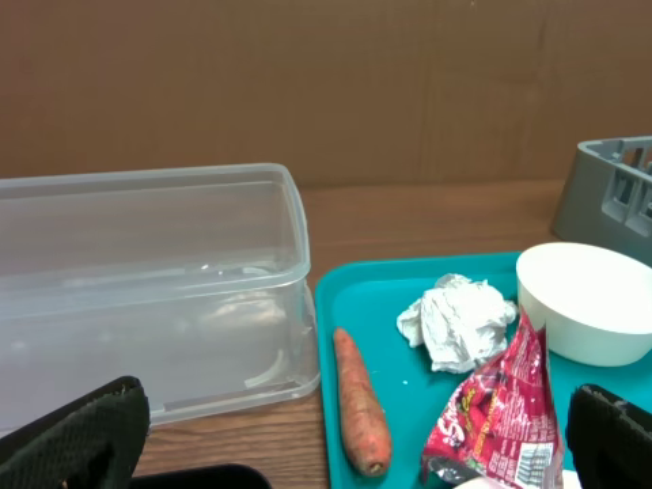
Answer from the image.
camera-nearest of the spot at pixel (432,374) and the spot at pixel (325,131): The spot at pixel (432,374)
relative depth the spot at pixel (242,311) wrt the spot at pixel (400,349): -74 mm
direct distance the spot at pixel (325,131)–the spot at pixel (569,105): 340 mm
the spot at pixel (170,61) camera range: 534 mm
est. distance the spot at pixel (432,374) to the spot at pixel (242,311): 145 mm
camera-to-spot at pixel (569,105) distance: 584 mm
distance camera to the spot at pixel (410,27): 526 mm
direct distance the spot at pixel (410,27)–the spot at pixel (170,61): 289 mm
